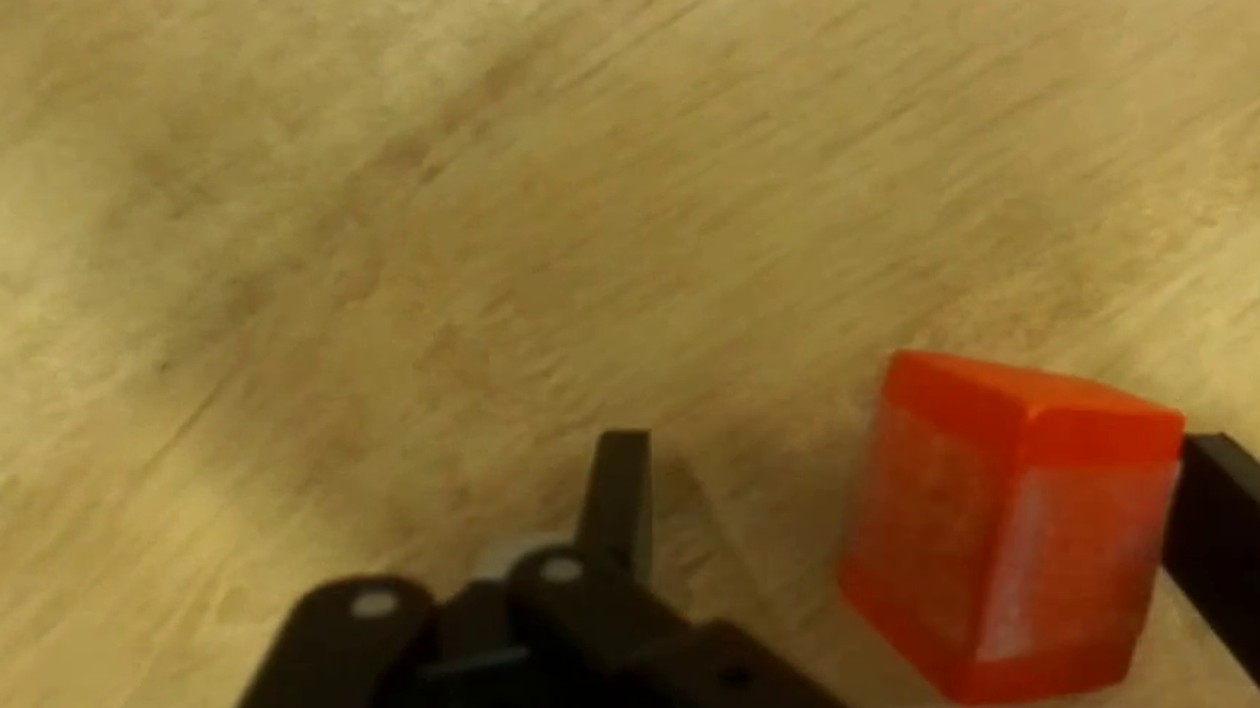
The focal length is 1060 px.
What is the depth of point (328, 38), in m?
0.158
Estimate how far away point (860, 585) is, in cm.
16.1
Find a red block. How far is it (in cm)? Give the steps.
Location: (1019, 534)
Opposite edges: (854, 504), (1156, 572)
Size in pixels = sqrt((1156 - 854)**2 + (572 - 504)**2) = 310 px
Actual size ~ 4.3 cm
Distance from the camera = focal length * actual size / size in pixels = 1060 * 4.3 / 310 = 14.7 cm
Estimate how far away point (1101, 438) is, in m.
0.136
